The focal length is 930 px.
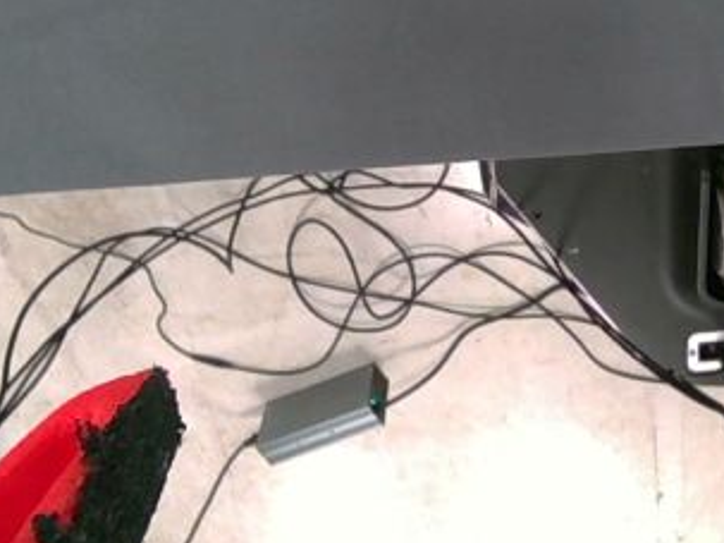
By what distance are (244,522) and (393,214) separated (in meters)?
0.746

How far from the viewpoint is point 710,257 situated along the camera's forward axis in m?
0.941

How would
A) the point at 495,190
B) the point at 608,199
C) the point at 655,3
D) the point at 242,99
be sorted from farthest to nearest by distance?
1. the point at 495,190
2. the point at 608,199
3. the point at 242,99
4. the point at 655,3

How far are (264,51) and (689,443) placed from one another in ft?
4.842

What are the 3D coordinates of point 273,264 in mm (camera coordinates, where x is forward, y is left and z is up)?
(1413, 126, 12)

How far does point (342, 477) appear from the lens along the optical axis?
5.532ft

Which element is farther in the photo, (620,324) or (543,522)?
(543,522)

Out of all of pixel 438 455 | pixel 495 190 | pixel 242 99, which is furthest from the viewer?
pixel 438 455

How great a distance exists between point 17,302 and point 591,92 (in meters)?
1.390

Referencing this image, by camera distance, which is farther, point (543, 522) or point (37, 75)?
point (543, 522)

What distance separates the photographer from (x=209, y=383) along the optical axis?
1.579 meters

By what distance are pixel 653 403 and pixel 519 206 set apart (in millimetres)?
708

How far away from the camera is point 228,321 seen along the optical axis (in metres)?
1.490

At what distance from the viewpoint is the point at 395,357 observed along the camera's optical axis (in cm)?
150.2

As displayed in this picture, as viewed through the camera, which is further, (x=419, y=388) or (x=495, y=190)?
(x=419, y=388)

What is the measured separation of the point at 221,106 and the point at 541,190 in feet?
2.312

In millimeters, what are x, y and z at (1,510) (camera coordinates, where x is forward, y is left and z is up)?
(80, 28, -19)

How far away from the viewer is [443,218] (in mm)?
1333

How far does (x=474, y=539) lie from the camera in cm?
176.2

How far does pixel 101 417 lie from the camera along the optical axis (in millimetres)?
88

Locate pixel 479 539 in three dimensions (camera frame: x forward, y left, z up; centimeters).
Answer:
(176.1, -22.1, -49.8)

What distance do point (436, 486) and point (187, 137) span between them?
58.02 inches

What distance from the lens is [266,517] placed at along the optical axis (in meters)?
1.771
